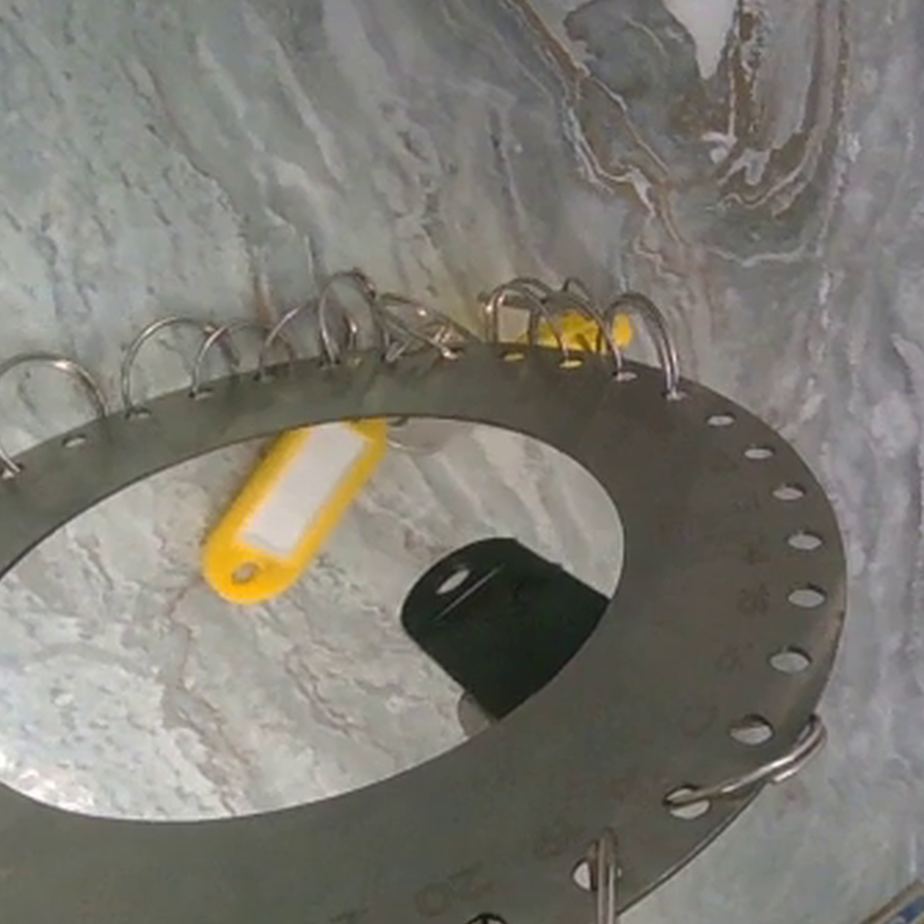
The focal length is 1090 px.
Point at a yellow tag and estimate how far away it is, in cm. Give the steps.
Pixel: (315, 470)
Opposite edges: (226, 597), (348, 422)
Size in the image = sqrt((348 - 226)^2 + (597 - 422)^2) = 213 px
Physical size ≈ 4.3 cm
Depth = focal length * physical size / size in the image = 1090 * 4.3 / 213 = 22.0 cm
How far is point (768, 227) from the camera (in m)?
0.26
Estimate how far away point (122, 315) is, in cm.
18.6
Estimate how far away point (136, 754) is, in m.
0.22
